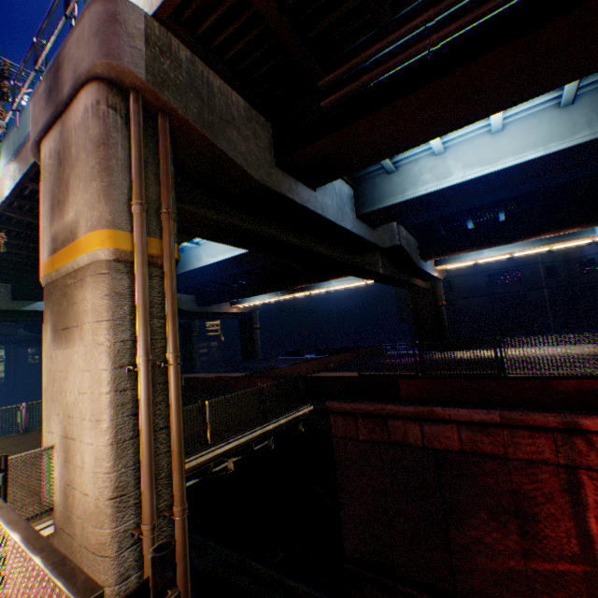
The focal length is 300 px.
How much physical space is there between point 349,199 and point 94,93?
9.21 m

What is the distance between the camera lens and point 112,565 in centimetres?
449

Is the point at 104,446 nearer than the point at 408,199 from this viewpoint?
Yes

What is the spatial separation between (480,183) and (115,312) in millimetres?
12070

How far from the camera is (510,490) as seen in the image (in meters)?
8.96

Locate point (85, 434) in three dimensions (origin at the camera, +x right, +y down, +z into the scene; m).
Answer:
(-3.54, 2.26, 4.96)

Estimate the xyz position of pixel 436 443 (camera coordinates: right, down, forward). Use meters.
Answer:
(4.67, 4.89, 10.13)

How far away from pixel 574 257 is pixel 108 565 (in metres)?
46.3

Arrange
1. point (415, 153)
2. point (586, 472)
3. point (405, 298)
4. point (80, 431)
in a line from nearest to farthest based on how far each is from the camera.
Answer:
point (80, 431) → point (586, 472) → point (415, 153) → point (405, 298)

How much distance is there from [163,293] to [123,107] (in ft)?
11.4

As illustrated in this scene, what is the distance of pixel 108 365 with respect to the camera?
484cm

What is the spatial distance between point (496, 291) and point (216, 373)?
34.2 metres

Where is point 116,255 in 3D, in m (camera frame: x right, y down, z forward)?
(-3.11, -0.74, 5.09)

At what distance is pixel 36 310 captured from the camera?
79.5ft

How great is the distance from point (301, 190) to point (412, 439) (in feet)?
30.6

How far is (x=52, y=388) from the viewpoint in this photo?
19.4 feet

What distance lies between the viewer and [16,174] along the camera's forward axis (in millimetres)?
10828

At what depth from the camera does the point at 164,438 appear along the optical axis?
535 centimetres

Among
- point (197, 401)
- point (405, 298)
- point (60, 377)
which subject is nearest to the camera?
point (60, 377)

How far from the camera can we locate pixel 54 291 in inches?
240

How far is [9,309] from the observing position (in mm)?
22734

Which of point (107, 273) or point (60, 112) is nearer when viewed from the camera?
point (107, 273)

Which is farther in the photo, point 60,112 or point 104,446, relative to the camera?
point 60,112
